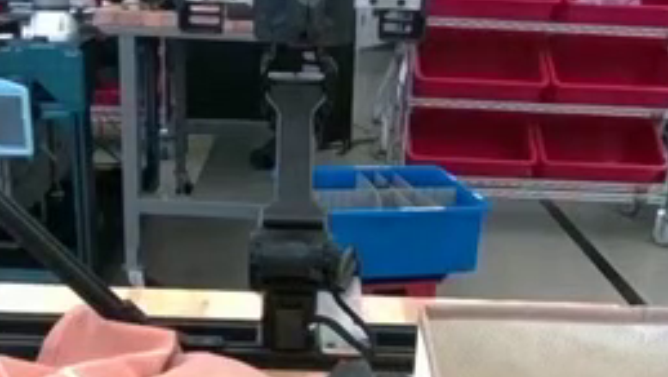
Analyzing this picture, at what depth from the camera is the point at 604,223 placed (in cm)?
376.3

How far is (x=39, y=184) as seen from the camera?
106.38 inches

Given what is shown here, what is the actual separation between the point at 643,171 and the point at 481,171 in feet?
2.232

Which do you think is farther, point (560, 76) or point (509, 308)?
point (560, 76)

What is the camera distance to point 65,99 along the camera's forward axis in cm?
269.8

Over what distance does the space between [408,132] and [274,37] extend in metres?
2.803

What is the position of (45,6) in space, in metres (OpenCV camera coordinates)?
(-0.977, -0.611, 2.837)

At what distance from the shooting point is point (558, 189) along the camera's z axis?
11.462 ft

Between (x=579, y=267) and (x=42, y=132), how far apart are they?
203.1 cm

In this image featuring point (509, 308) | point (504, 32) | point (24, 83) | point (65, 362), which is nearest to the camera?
point (509, 308)

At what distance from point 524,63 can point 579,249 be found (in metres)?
0.780

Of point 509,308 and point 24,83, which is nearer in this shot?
point 509,308

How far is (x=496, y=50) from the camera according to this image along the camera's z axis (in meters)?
3.337

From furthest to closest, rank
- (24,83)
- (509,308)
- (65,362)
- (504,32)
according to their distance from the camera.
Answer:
(504,32)
(24,83)
(65,362)
(509,308)

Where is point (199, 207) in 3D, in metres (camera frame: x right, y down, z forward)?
(-0.461, 0.069, 2.856)

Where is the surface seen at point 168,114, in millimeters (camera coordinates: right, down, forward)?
(-616, -270, 3122)

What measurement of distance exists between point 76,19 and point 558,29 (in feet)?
5.799

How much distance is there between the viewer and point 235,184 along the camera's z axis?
3199mm

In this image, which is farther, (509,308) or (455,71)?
(455,71)

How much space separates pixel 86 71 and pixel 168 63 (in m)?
0.398

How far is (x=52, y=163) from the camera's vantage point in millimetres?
2741

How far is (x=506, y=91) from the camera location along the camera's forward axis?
129.98 inches

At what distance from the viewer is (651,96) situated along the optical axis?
340.2 centimetres
